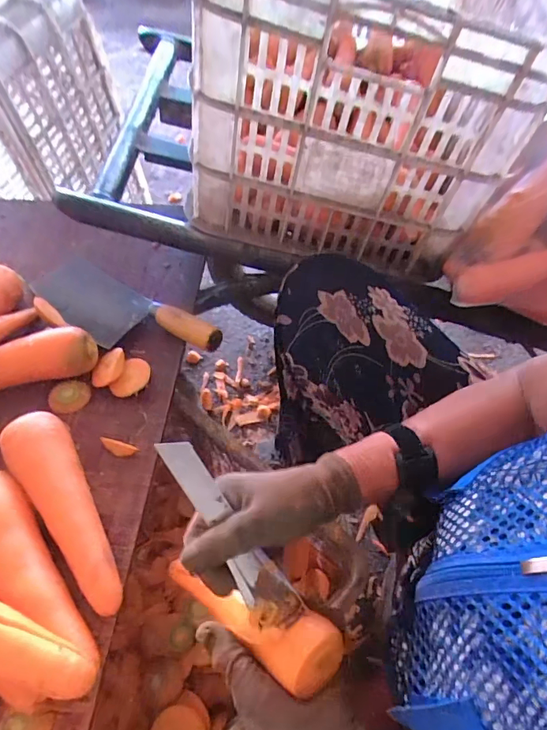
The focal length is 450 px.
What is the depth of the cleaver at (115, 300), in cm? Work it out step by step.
Edge pixels: (52, 271), (213, 352)
Actual span ≈ 21.8 cm
Apparent span = sqrt((213 - 52)^2 + (352 - 271)^2) = 180 px
Depth = focal length * actual span / apparent span = 450 * 21.8 / 180 = 54.5 cm
